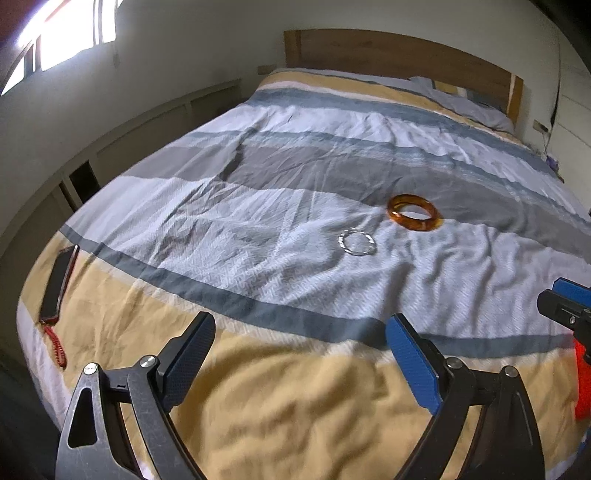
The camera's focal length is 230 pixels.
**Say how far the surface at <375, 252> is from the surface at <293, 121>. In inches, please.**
My estimate is 20.5 inches.

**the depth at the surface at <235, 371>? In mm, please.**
Roughly 159 millimeters.

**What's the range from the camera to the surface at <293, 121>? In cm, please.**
The depth is 58.2 centimeters.

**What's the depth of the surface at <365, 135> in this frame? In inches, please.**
About 19.4 inches from the camera.

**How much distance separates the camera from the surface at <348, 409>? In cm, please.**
About 13.5 centimeters.

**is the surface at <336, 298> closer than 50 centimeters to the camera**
yes

